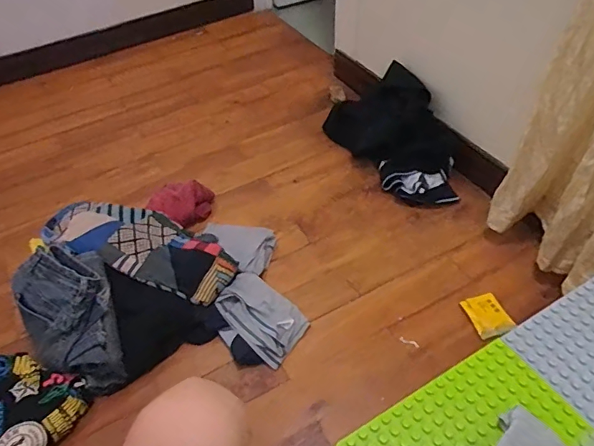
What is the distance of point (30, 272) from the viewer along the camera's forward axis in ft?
2.935

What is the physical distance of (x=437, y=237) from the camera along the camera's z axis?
1.126 metres

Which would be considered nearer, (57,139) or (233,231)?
(233,231)

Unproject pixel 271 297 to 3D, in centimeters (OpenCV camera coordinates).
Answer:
(-5.3, 15.6, 97.7)

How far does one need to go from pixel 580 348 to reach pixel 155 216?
0.837 meters

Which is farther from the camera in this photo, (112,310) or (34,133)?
(34,133)

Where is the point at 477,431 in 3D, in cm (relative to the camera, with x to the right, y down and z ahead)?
(19.9, 23.0, 53.0)

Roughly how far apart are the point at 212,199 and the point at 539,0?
850 mm

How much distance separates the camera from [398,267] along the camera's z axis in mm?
1067

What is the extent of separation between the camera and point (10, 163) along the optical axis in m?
1.350

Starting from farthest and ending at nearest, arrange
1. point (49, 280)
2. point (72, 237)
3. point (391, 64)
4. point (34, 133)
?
point (34, 133) → point (391, 64) → point (72, 237) → point (49, 280)

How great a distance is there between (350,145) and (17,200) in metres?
0.915

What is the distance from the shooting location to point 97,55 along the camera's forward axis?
1.732 metres

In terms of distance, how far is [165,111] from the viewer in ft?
4.897

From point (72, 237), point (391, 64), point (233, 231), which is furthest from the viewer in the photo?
point (391, 64)

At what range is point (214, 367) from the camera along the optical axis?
919 mm

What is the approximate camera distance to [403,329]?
967mm

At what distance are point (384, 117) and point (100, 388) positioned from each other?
932mm

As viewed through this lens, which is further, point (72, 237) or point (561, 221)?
point (72, 237)

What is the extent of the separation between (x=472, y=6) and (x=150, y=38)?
121.2 centimetres

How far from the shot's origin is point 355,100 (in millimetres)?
1354

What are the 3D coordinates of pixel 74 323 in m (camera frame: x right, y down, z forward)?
(-0.421, 0.191, 0.872)

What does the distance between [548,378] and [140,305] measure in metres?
0.679
